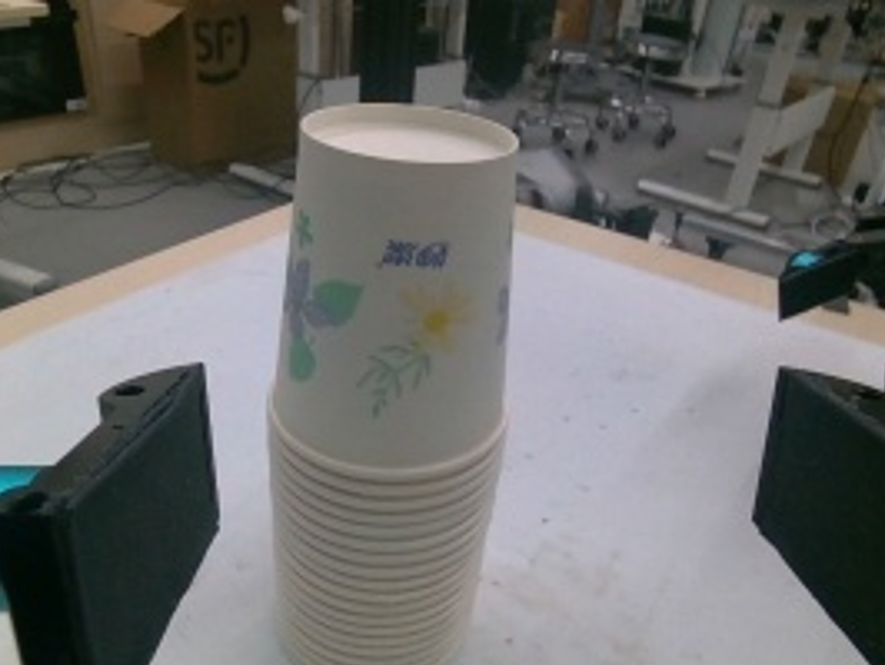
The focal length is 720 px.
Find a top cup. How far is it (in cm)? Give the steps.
Position in the image: (390, 370)
Edge pixels: (384, 467), (408, 109)
Span in the image = sqrt((408 - 384)^2 + (467 - 109)^2) = 359 px
True span: about 9.5 cm
Distance = focal length * true span / span in the image = 720 * 9.5 / 359 = 19.1 cm
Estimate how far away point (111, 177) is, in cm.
243.2
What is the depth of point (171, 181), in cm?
244.3
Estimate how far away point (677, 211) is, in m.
2.60
